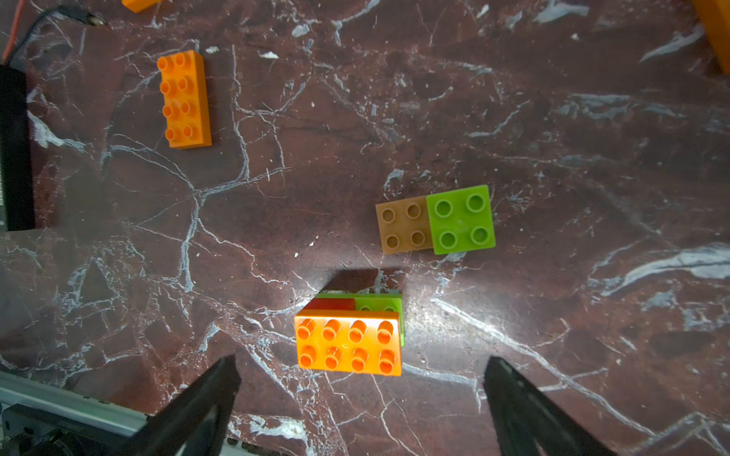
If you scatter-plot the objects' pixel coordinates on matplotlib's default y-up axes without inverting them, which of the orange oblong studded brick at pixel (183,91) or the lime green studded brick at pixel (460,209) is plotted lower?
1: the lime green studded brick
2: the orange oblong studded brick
2: the orange oblong studded brick
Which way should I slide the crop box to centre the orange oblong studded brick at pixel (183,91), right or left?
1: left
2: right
1: left
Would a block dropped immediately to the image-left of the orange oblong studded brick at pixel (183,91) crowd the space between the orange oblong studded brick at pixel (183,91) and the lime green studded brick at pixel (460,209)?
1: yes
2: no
2: no
